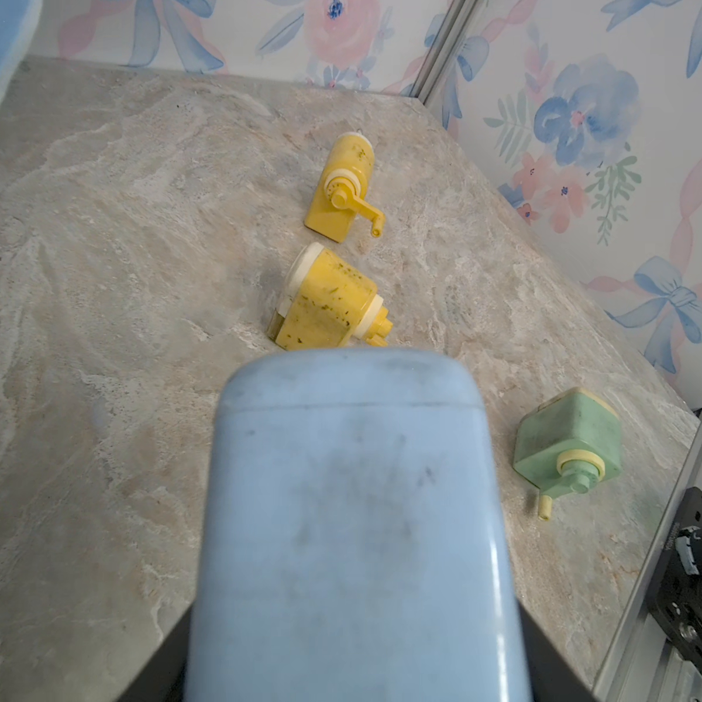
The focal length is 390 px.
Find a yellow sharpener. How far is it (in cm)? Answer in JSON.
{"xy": [331, 308], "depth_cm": 29.0}
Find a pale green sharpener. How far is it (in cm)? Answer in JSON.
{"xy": [570, 434], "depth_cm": 32.9}
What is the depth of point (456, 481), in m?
0.069
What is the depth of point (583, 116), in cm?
62.1
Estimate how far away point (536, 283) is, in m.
0.588
